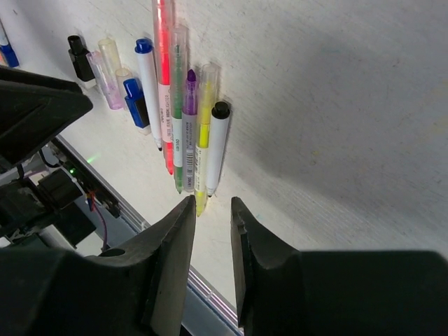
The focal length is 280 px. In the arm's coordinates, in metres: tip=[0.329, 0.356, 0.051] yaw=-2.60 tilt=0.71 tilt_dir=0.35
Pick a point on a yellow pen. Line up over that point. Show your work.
Yellow pen: at (208, 73)
Going straight down, the gripper lands at: (249, 171)
Gap right in the image ≈ -0.022 m
Gap up in the image ≈ 0.058 m
Image right, in the arm's axes = (cos(yaw), sin(yaw)) = (cos(-2.60), sin(-2.60)) = (-0.857, -0.516)
Image up, in the arm's axes = (-sin(yaw), cos(yaw)) = (0.516, -0.857)
Move = gap right · image right + gap up · image up = -0.022 · (-0.857, -0.516) + 0.058 · (0.516, -0.857) = (0.049, -0.038) m
New position = tip + move = (0.329, 0.356) + (0.049, -0.038) = (0.378, 0.318) m
Distance to move = √(0.049² + (-0.038)²) = 0.062 m
Lined up already (within 0.02 m)? 0.062 ≥ 0.02, so no
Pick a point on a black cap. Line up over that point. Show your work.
Black cap: at (221, 112)
Going straight down, the gripper lands at: (249, 171)
Gap right in the image ≈ -0.014 m
Gap up in the image ≈ 0.039 m
Image right, in the arm's axes = (cos(yaw), sin(yaw)) = (cos(-2.60), sin(-2.60)) = (-0.857, -0.516)
Image up, in the arm's axes = (-sin(yaw), cos(yaw)) = (0.516, -0.857)
Move = gap right · image right + gap up · image up = -0.014 · (-0.857, -0.516) + 0.039 · (0.516, -0.857) = (0.032, -0.026) m
New position = tip + move = (0.329, 0.356) + (0.032, -0.026) = (0.361, 0.330) m
Distance to move = √(0.032² + (-0.026)²) = 0.041 m
Lined up already (within 0.02 m)? 0.041 ≥ 0.02, so no
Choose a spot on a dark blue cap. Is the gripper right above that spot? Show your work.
Dark blue cap: at (143, 47)
Going straight down, the gripper lands at: (249, 171)
Gap right in the image ≈ -0.071 m
Gap up in the image ≈ 0.059 m
Image right, in the arm's axes = (cos(yaw), sin(yaw)) = (cos(-2.60), sin(-2.60)) = (-0.857, -0.516)
Image up, in the arm's axes = (-sin(yaw), cos(yaw)) = (0.516, -0.857)
Move = gap right · image right + gap up · image up = -0.071 · (-0.857, -0.516) + 0.059 · (0.516, -0.857) = (0.091, -0.014) m
New position = tip + move = (0.329, 0.356) + (0.091, -0.014) = (0.420, 0.342) m
Distance to move = √(0.091² + (-0.014)²) = 0.092 m
Lined up (within 0.02 m)? 0.092 ≥ 0.02, so no
